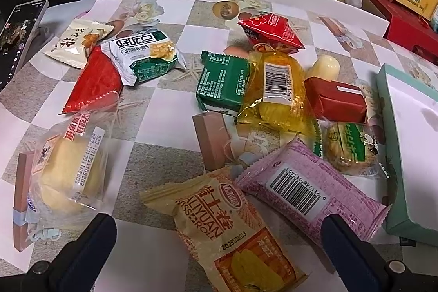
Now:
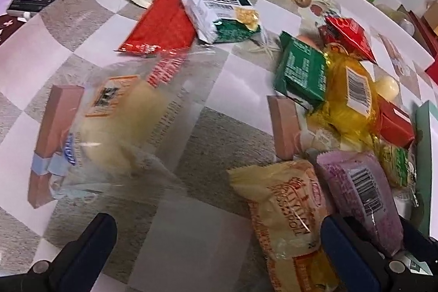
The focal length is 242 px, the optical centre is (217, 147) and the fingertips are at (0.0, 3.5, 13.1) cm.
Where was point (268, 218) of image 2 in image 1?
[185, 227]
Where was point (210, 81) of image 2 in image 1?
[139, 118]
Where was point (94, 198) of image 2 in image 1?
[58, 236]
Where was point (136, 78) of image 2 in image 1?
[59, 136]
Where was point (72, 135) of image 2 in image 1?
[31, 189]
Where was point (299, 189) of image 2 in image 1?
[204, 196]
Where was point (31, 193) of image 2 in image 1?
[16, 240]
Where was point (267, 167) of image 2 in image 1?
[186, 182]
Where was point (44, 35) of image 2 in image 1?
[5, 114]
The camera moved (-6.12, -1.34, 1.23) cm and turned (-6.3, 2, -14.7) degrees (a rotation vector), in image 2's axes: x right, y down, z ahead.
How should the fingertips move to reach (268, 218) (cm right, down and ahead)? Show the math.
Same point in image 1: (185, 227)
Lens distortion: small
Without the rotation = (185, 227) rotated by (6.3, -2, 14.7) degrees = (162, 188)
Parallax in x = 162 − 268 = -106 px
Pixels from centre = 162 − 217 = -55 px
Depth = (focal length × move right − pixels from centre × move ahead) / parallax = (242 × (-6.12) − (-55) × 1.23) / (-106) = (-1481.04 − (-67.65)) / (-106) = -1413.39 / (-106) = 13.3 cm
Right of the camera ≈ 2.9 cm
Down from the camera ≈ 4.1 cm
From the fingertips = (right, down, depth) − fingertips = (2.9, 4.1, 13.3) − (0.0, 3.5, 13.1) = (2.9, 0.6, 0.2) cm
Would closing now pinch that exact spot? maybe
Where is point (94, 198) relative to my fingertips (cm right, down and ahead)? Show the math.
Same point in image 1: (58, 236)
Lens distortion: too large to triangulate
Depth by eye ≈ 13.5 cm
Right of the camera ≈ -7.7 cm
Down from the camera ≈ 3.2 cm
From the fingertips = (right, down, depth) − fingertips = (-7.7, 3.2, 13.5) − (0.0, 3.5, 13.1) = (-7.7, -0.3, 0.4) cm
Would closing now pinch that exact spot? no
